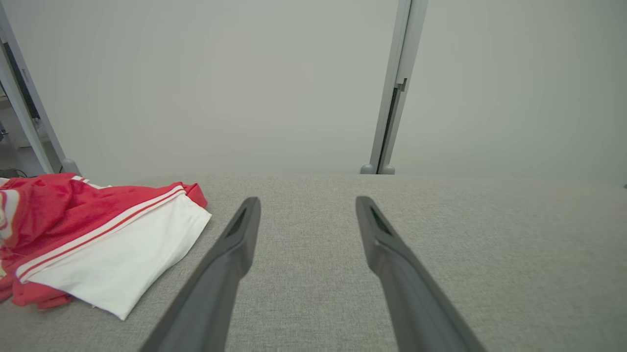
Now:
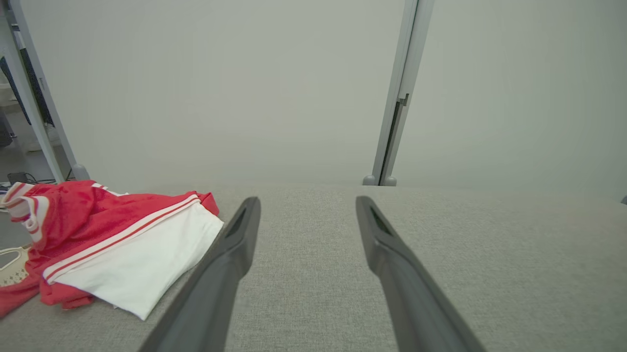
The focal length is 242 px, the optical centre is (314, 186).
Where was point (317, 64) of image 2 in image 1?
[310, 49]
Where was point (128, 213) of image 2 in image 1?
[108, 206]
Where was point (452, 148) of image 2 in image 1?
[452, 135]
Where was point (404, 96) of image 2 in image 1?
[402, 80]
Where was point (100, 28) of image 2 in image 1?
[82, 15]
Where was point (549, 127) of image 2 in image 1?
[552, 112]
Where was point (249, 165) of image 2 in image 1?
[243, 156]
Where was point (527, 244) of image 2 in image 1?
[532, 232]
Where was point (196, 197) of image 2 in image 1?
[181, 189]
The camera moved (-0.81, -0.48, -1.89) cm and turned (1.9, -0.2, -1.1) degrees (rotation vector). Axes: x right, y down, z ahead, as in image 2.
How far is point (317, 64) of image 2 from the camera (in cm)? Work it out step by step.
Match in image 1: (310, 49)
Lens distortion: small
Corrected for the turn = (310, 49) rotated by (-1.9, 0.2, 1.1) degrees = (313, 59)
Shift in y = 59 − 64 = -5 px, too small to triangulate
Estimated depth ≈ 64.6 cm
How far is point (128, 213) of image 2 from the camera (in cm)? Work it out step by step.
Match in image 1: (108, 206)
Lens distortion: too large to triangulate
Estimated depth ≈ 27.8 cm
